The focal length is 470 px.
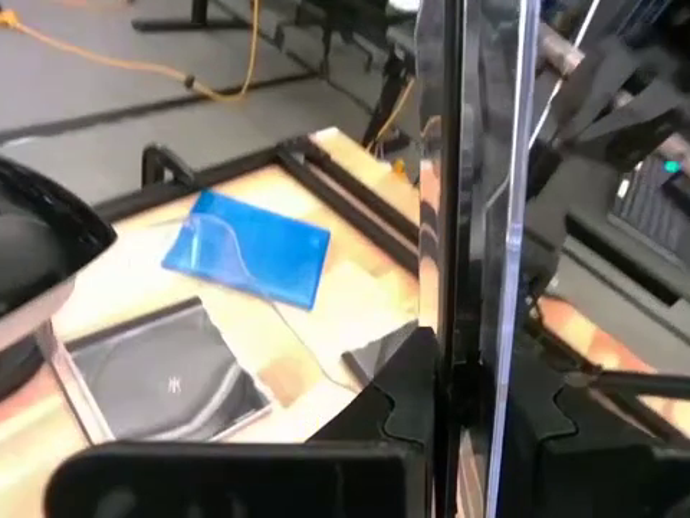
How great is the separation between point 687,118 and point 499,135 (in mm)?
280

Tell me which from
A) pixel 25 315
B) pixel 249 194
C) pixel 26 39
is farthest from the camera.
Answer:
pixel 26 39

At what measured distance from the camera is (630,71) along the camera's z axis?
274 mm

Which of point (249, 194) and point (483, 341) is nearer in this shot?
point (483, 341)

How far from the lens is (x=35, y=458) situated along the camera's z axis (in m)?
0.374

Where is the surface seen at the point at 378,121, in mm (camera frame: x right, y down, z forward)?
(170, -674, 2286)

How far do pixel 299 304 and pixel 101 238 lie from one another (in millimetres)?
327

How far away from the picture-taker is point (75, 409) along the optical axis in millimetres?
406

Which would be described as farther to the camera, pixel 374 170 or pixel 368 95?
pixel 368 95

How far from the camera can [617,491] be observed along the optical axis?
3.7 cm

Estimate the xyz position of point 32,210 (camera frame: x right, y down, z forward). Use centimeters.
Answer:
(-14.9, -2.3, 23.6)

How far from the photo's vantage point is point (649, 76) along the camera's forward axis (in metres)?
0.273

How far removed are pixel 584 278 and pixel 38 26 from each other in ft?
10.283

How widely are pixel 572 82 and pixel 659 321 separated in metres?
2.640

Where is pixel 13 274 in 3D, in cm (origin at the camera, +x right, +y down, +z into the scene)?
(-15.5, 0.7, 23.2)

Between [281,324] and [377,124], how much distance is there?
1933 mm

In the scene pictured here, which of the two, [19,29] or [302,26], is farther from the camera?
[302,26]

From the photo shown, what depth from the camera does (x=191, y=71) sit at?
2688 millimetres

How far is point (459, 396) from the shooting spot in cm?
8.2

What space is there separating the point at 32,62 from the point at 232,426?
2.514 m

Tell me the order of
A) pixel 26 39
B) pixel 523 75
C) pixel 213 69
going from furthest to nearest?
1. pixel 213 69
2. pixel 26 39
3. pixel 523 75

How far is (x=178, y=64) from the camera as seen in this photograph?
105.91 inches

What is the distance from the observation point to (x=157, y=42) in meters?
2.789
